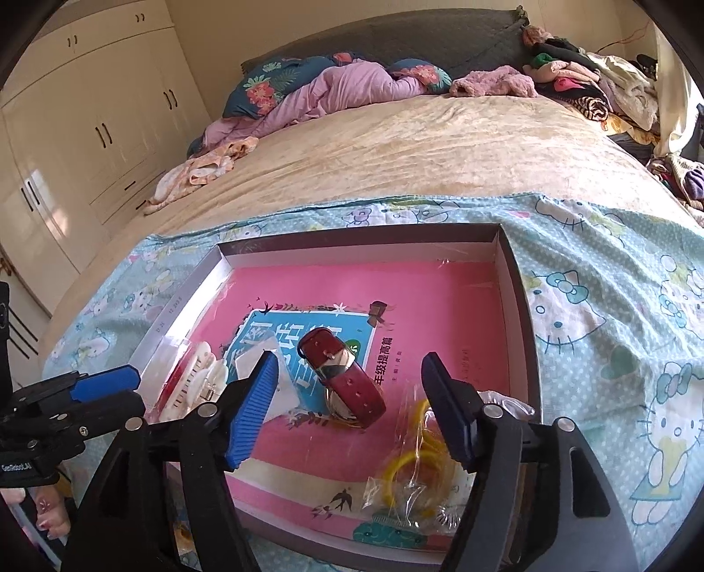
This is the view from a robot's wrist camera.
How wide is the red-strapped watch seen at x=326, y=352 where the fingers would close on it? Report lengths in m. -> around 0.015 m
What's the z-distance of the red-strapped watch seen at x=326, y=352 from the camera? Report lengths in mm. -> around 104 mm
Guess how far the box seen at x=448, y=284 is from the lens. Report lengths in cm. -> around 20.4 cm
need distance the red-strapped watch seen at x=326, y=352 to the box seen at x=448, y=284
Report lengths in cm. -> around 13.5 cm
